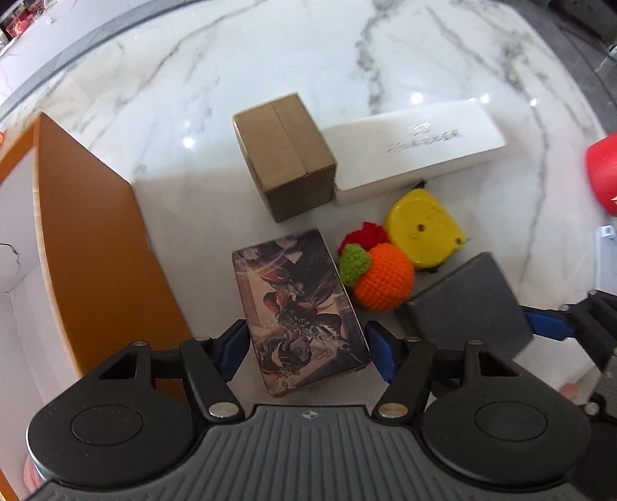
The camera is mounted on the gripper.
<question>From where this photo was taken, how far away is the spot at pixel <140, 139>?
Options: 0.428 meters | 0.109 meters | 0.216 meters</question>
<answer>0.216 meters</answer>
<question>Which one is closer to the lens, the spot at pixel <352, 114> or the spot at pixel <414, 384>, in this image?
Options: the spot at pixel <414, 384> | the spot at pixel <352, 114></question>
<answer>the spot at pixel <414, 384></answer>
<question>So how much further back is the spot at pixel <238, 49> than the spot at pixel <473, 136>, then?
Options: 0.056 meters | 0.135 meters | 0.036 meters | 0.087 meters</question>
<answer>0.036 meters</answer>
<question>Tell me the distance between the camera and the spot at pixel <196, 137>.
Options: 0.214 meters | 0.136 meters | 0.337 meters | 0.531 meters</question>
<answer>0.214 meters</answer>
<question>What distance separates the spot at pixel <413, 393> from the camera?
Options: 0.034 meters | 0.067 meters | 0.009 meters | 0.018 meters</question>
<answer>0.067 meters</answer>
